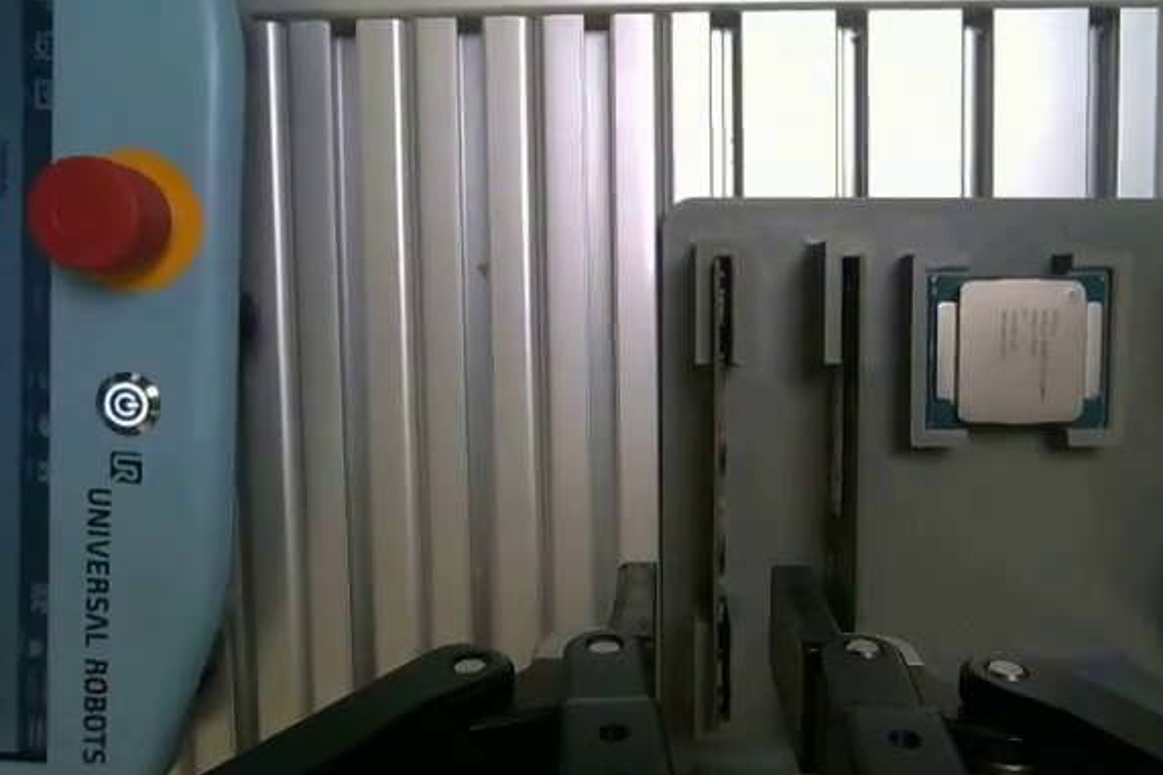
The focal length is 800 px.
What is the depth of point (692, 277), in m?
0.249
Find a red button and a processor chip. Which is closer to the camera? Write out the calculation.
Red button: pixel (100, 218), depth ≈ 19.4 cm
Processor chip: pixel (1021, 350), depth ≈ 23.2 cm
Comparison: 19.4 < 23.2
Closer: red button
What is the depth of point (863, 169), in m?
0.253
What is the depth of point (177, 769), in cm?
26.2
